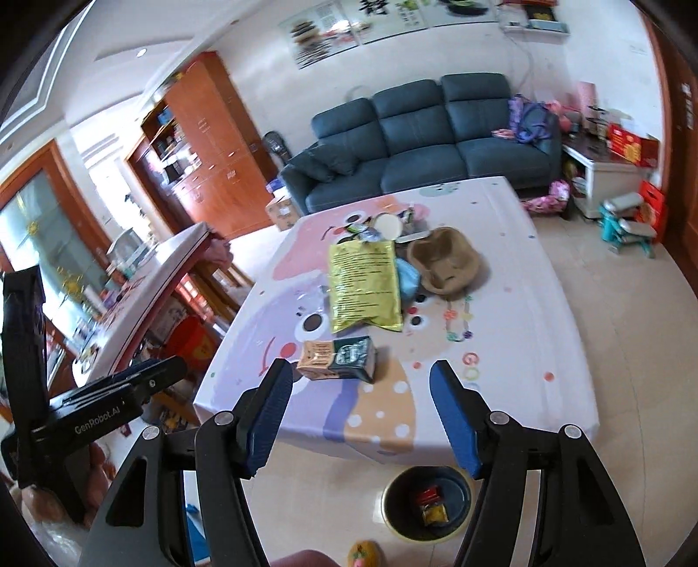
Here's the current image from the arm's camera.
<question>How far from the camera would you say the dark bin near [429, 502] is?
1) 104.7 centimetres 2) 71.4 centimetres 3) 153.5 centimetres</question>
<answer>2</answer>
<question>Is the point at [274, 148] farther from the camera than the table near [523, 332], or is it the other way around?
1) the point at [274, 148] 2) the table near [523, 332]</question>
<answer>1</answer>
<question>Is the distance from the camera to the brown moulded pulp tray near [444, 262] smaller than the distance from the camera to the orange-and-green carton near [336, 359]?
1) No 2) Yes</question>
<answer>1</answer>
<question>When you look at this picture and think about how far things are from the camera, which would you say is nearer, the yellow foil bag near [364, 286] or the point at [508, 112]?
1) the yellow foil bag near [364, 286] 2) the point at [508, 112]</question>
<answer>1</answer>
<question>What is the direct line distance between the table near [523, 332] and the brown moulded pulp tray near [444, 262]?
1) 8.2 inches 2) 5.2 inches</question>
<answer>1</answer>
